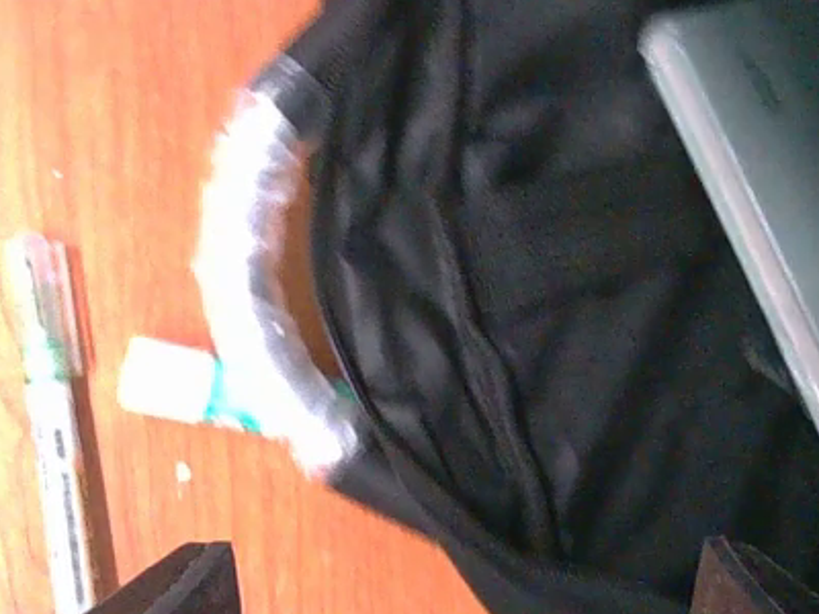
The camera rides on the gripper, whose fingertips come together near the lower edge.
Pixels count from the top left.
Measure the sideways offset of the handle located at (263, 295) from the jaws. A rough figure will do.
left by 5 centimetres
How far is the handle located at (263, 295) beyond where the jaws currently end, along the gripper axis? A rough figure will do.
12 centimetres
